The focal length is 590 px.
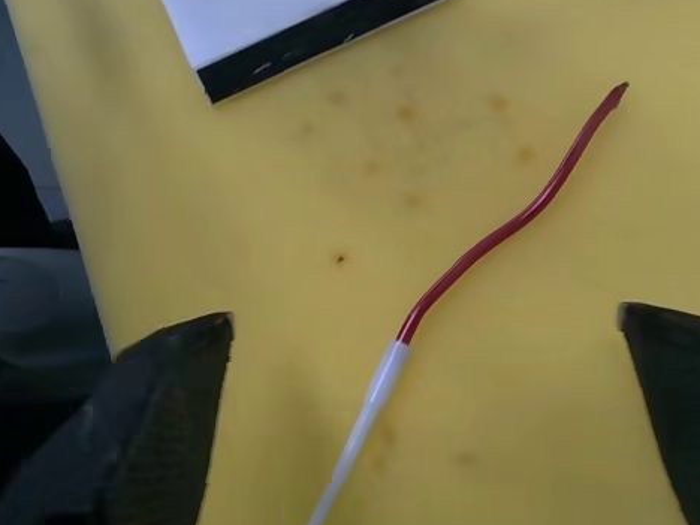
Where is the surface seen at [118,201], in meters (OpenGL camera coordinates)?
(-0.066, 0.018, -0.170)

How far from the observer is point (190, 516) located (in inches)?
3.26

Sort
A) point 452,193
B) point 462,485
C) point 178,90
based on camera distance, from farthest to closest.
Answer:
point 178,90 → point 452,193 → point 462,485

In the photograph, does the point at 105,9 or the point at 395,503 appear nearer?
the point at 395,503

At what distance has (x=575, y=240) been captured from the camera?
0.449 feet

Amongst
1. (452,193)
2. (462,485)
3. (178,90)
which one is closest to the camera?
(462,485)

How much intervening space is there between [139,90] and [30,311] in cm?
20.4

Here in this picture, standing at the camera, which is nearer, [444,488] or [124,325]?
[444,488]

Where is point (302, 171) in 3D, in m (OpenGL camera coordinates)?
(-0.013, 0.025, -0.162)

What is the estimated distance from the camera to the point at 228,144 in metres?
0.173

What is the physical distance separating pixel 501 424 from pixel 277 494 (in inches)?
1.95

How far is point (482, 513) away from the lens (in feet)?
0.375

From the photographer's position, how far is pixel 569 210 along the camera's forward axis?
14.1cm

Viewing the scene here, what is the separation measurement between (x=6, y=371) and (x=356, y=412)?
26.5 cm

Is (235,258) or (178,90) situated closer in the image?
(235,258)

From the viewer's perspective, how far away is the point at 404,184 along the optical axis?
0.504 ft

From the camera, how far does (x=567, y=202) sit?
0.465 feet

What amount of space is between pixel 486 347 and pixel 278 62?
10.9cm

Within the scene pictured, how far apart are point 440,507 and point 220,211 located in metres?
0.094

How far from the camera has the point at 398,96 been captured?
0.552ft

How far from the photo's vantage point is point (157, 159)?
17.5cm

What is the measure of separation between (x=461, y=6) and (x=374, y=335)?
11.1 centimetres

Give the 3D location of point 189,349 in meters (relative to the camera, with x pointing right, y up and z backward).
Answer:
(-0.023, -0.013, -0.086)
